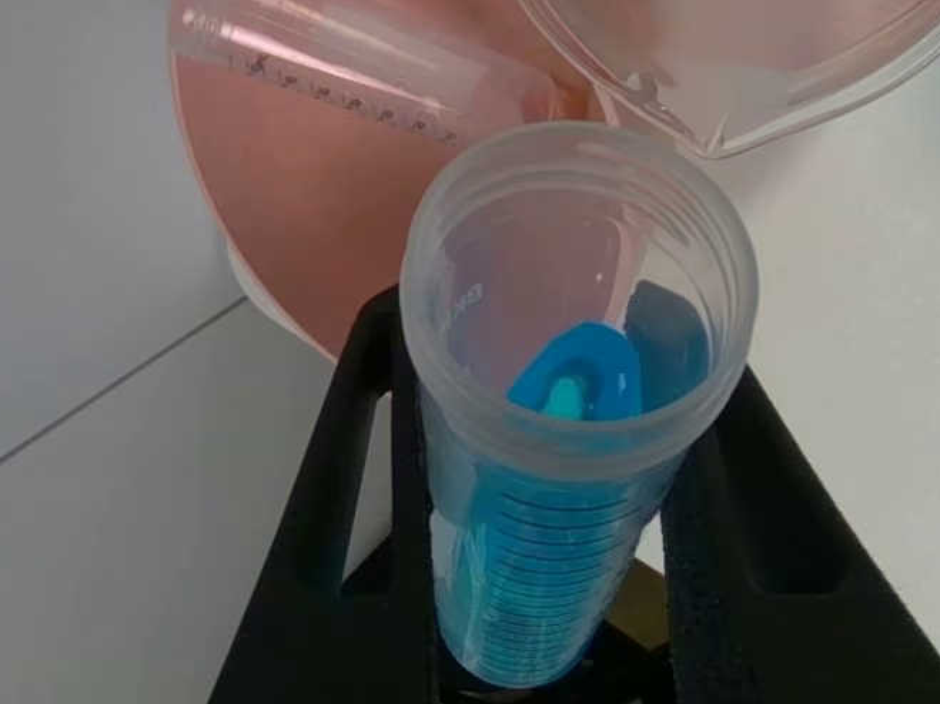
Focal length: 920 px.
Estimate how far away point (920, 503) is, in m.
0.29
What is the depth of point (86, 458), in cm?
42.2
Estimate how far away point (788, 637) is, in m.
0.07
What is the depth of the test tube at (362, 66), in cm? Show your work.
True span ≈ 2.8 cm
Edges: (348, 110), (383, 6)
Span in the image = √((383 − 348)² + (110 − 6)²) = 110 px
Depth = focal length × true span / span in the image = 920 × 2.8 / 110 = 23.4 cm
